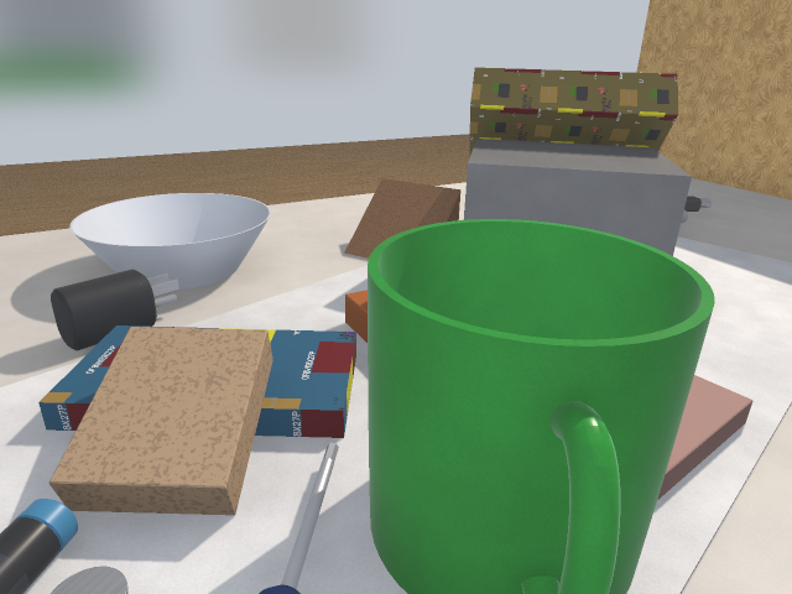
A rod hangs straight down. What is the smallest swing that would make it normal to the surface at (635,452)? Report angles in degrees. 90
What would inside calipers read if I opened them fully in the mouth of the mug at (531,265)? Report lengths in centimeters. 9
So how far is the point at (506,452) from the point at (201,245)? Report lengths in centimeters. 28
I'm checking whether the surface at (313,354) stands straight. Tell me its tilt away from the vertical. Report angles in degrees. 90
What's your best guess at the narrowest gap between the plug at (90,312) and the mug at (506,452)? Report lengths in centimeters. 18
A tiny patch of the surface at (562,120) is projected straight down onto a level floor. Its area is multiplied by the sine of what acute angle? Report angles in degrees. 46
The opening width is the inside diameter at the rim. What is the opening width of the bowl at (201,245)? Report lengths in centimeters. 13
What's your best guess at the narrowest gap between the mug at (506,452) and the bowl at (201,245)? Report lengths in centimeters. 20
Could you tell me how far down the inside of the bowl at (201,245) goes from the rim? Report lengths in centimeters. 4
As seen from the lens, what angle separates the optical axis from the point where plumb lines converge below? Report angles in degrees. 66
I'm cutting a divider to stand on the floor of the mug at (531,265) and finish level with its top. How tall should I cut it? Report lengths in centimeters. 10
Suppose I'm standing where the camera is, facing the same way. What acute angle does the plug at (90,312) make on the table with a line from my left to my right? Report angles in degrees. 47
